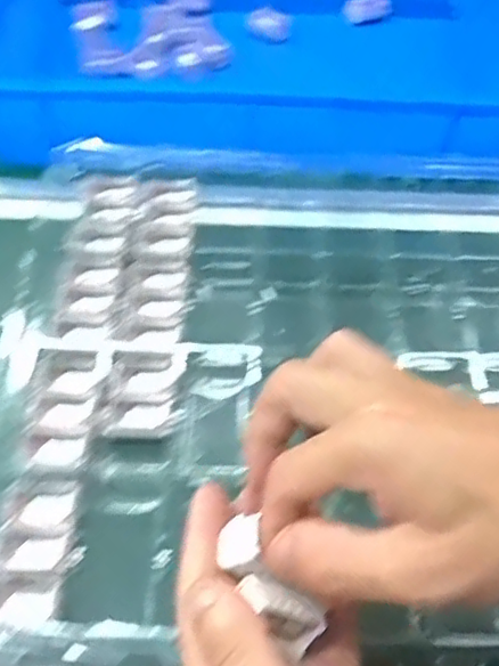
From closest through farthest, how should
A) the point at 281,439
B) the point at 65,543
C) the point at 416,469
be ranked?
the point at 416,469, the point at 281,439, the point at 65,543

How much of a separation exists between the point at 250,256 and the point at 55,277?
12.5 centimetres

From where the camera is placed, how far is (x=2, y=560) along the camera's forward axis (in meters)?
0.337

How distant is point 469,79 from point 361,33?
4.69 inches

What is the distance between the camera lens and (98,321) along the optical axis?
42.8 centimetres

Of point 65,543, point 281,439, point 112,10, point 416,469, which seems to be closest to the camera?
point 416,469

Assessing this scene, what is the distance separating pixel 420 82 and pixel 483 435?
0.514 meters

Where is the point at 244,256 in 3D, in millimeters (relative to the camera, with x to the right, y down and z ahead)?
(-3, -51, 466)

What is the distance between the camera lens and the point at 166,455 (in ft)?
1.236

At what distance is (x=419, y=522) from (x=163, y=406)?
0.200 m

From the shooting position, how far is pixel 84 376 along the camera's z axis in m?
0.404

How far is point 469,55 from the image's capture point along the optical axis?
0.633 metres

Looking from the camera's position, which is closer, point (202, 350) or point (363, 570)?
point (363, 570)

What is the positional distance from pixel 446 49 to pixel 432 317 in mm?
313

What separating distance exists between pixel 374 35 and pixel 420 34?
0.044 meters

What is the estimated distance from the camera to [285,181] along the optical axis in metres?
0.520

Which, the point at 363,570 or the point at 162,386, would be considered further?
the point at 162,386

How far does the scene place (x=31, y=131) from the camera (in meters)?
0.539

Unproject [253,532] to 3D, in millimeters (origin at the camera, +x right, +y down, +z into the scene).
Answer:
(2, 76, 267)

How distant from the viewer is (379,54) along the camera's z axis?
2.203 feet

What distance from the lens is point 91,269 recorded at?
0.456 metres

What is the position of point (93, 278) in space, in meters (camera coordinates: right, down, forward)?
(-0.098, -0.034, 0.450)

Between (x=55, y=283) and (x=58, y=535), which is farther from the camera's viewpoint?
(x=55, y=283)
